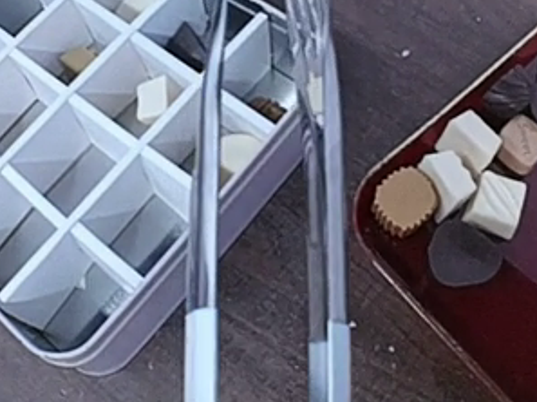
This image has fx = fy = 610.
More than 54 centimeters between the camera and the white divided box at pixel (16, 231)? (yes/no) no
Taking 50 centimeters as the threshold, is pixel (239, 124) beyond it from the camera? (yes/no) no
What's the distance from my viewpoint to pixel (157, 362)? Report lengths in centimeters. roughly 27.5 centimeters
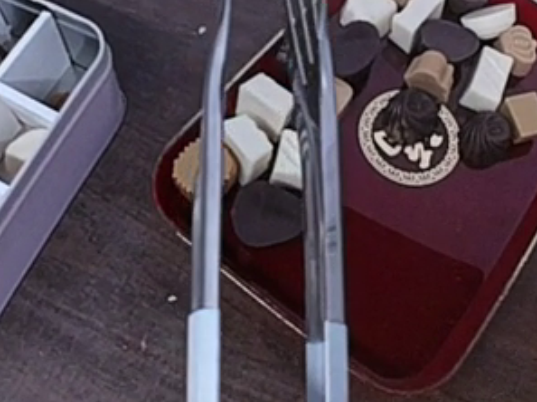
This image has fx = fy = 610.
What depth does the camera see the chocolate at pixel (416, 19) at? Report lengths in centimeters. roughly 32.1 centimeters
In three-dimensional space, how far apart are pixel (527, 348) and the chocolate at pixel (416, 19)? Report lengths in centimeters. roughly 18.4 centimeters
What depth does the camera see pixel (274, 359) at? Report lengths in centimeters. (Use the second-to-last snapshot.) roughly 27.4 centimeters
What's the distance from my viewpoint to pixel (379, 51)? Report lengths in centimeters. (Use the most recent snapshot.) roughly 31.4 centimeters
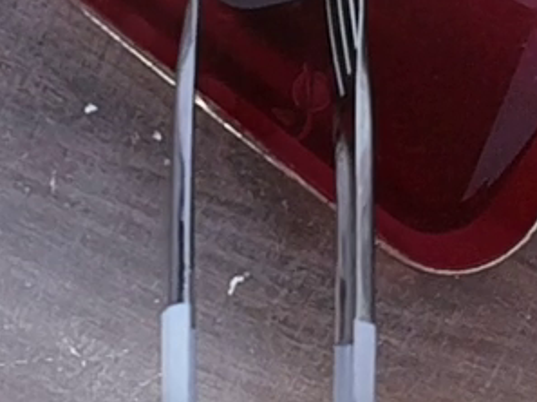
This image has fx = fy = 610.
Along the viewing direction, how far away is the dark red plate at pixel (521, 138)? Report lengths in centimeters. roughly 18.0 centimeters
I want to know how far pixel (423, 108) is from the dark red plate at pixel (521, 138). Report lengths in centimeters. roughly 3.4 centimeters
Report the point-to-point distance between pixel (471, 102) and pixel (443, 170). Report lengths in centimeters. roughly 2.3 centimeters
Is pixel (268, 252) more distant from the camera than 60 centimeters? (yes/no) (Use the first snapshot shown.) no
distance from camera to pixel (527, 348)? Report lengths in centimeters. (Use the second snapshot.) roughly 27.9 centimeters
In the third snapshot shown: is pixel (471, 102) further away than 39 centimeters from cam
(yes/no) no
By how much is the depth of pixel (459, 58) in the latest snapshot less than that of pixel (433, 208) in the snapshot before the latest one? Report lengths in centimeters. 12.7 centimeters
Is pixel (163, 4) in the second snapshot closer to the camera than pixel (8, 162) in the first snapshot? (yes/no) no
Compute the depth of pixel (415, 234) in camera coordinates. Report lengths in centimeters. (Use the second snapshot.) roughly 29.8 centimeters
